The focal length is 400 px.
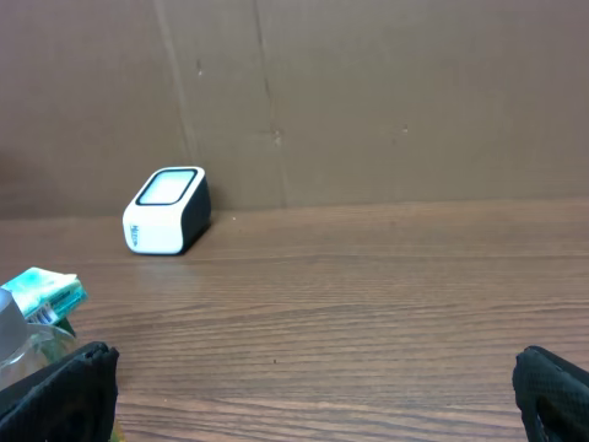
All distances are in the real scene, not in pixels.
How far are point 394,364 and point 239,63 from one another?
46.0cm

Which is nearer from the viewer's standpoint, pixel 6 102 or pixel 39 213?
pixel 6 102

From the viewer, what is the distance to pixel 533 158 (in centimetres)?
55.4

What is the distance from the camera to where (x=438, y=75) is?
1.753 ft

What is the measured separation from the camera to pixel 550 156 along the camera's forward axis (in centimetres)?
54.7

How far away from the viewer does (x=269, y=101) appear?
59.7 cm

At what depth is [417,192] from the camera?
1.999 ft

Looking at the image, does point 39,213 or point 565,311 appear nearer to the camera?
point 565,311

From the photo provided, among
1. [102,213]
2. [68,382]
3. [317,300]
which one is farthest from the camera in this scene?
[102,213]

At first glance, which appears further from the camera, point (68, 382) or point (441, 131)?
point (441, 131)

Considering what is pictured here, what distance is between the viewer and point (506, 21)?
49.0cm

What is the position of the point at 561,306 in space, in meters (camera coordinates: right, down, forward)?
(0.254, 0.081, 0.358)

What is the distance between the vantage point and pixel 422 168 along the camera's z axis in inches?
23.33

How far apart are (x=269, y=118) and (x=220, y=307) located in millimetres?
304

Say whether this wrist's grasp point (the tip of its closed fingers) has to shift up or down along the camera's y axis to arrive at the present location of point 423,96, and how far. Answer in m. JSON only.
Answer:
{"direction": "up", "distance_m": 0.211}

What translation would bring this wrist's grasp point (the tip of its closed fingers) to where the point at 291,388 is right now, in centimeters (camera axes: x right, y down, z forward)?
(-0.9, 10.1, 22.7)

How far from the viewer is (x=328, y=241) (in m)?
0.538

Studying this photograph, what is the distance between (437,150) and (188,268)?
38.9cm

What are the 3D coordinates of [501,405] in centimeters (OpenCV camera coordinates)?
(15.0, 13.4, 27.7)

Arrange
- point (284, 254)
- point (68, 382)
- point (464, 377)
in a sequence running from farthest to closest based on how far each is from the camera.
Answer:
point (284, 254), point (464, 377), point (68, 382)

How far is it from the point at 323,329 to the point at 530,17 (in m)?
0.468

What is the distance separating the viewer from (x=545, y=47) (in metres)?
0.494

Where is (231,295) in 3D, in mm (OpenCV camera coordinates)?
(-70, 83, 454)

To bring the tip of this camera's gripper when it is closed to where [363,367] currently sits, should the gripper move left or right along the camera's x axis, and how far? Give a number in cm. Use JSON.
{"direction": "right", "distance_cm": 5.1}

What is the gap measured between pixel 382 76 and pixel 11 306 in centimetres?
49.9

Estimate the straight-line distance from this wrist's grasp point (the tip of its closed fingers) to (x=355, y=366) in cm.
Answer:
25.8

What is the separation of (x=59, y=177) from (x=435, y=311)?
674 mm
